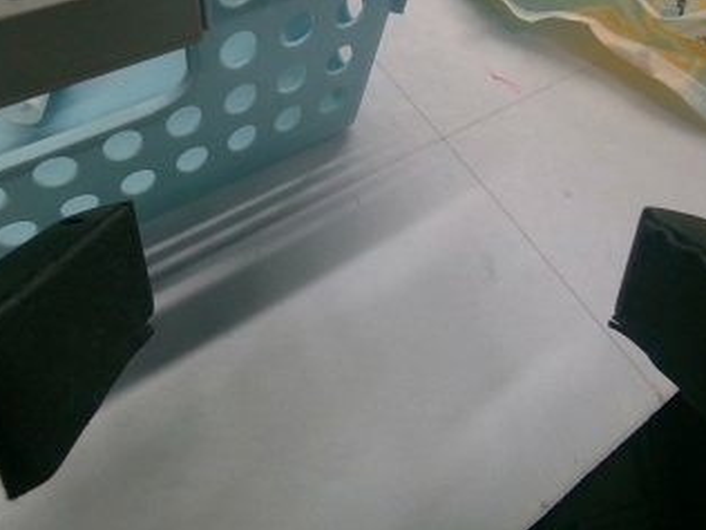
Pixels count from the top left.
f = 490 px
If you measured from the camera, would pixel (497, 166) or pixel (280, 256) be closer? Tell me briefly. Closer: pixel (280, 256)
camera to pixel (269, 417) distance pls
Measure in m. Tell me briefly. 0.125 metres or so.
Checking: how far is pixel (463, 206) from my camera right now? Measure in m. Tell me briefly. 0.162 metres from the camera.
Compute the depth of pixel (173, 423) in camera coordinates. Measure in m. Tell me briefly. I'd say 0.121 metres.
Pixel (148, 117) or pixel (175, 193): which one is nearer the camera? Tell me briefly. The closer one is pixel (148, 117).
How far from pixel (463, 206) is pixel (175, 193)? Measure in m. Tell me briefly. Looks like 0.091 metres.
